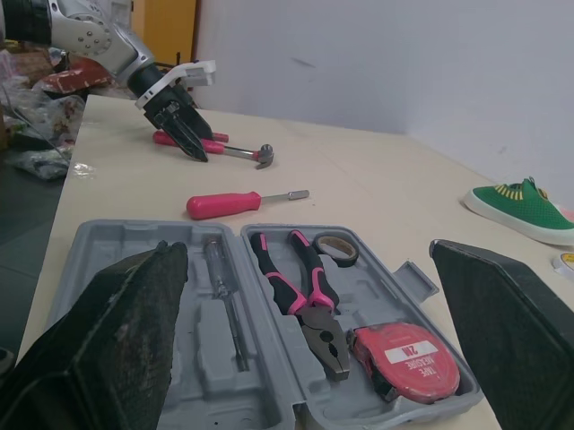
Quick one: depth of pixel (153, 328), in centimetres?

Maybe 7.2 centimetres.

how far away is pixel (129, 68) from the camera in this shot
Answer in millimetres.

I'd say 449 millimetres.

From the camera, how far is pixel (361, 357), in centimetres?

It's about 22.6 centimetres away.

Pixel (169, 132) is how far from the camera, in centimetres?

46.6 centimetres.

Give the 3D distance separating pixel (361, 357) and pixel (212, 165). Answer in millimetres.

Around 330 millimetres, point to point.

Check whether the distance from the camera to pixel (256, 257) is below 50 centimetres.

Yes.

